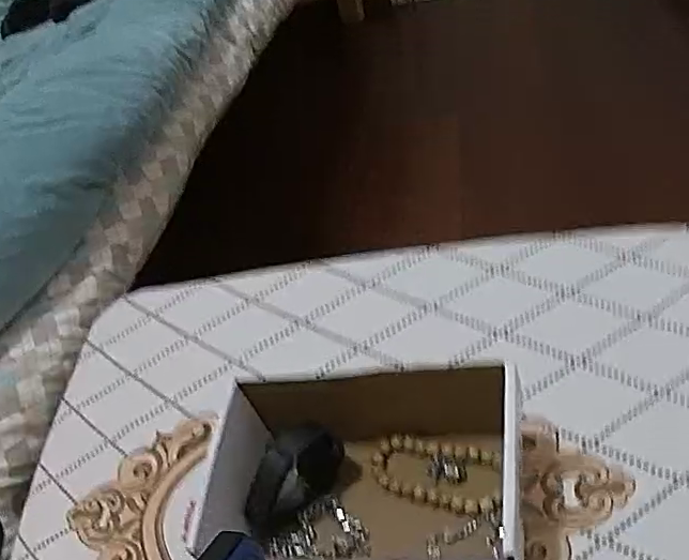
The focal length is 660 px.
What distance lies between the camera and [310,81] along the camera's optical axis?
193.4cm

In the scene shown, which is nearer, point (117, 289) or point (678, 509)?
point (678, 509)

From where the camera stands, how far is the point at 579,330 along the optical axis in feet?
1.490

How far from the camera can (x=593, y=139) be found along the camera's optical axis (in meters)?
1.378

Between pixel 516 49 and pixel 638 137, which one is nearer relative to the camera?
pixel 638 137

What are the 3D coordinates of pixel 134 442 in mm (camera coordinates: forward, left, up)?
(504, 175, -123)

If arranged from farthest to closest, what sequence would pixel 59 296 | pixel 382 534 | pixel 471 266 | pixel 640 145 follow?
1. pixel 640 145
2. pixel 59 296
3. pixel 471 266
4. pixel 382 534

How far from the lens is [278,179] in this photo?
5.170 ft

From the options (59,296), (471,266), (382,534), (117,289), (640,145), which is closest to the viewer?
(382,534)

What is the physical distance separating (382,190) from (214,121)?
0.509 meters

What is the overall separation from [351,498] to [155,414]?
0.641 feet

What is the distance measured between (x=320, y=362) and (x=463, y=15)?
6.114 feet

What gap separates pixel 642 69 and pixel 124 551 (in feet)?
5.420

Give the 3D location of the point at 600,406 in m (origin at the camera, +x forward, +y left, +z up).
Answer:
(0.402, -0.166, -0.082)

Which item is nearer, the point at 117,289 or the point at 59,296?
the point at 59,296

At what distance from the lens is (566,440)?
39.3cm

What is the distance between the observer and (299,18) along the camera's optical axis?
2.320 m

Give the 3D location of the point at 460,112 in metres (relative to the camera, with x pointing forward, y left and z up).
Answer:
(1.588, -0.272, 0.415)

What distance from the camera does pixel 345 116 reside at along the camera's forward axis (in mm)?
1720

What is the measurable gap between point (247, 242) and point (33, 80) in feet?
2.355

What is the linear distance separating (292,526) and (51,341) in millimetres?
371

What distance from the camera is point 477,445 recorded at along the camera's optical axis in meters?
0.406

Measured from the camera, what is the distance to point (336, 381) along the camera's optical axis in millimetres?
402
